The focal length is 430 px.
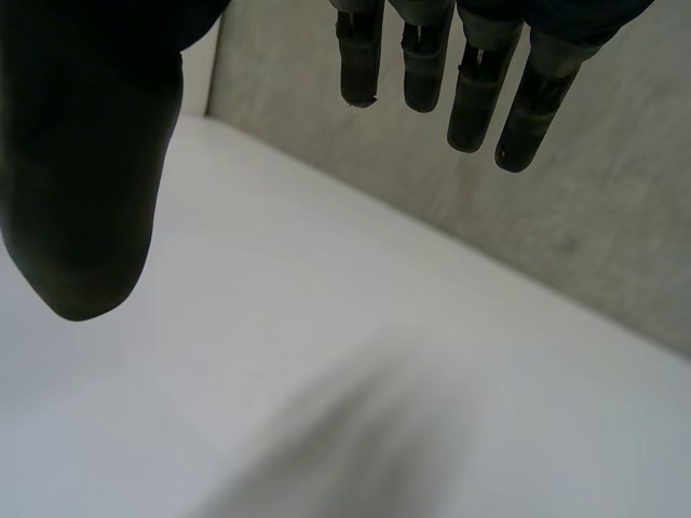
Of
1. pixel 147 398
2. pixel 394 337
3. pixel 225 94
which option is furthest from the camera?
pixel 225 94

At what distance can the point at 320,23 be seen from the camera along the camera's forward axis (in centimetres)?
75.5

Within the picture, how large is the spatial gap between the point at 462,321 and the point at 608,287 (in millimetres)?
252

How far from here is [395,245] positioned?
60.9 centimetres

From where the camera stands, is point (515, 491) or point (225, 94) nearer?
point (515, 491)

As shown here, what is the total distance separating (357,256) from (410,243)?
0.375ft

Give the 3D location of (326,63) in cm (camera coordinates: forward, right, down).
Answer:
(76.4, -2.7, -34.7)

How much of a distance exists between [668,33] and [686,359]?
0.407 metres

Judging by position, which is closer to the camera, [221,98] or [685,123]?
[685,123]

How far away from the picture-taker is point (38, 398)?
11.20 inches

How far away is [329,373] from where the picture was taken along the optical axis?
369mm

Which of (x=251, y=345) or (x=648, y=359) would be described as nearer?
(x=251, y=345)

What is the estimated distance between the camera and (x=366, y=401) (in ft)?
1.167

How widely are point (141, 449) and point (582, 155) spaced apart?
1.985 feet

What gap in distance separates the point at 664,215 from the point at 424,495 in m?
0.478

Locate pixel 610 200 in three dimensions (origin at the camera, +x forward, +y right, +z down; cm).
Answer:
(56.5, 36.0, -7.4)

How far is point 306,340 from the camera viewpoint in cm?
39.6

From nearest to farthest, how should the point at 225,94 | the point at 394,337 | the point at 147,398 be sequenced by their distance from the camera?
the point at 147,398
the point at 394,337
the point at 225,94

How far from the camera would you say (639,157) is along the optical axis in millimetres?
537

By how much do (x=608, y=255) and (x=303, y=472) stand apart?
509mm

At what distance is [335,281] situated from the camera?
1.603ft

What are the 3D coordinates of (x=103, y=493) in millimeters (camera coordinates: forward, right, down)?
(250, -141, 141)

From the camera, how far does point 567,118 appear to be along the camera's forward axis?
57.3 cm
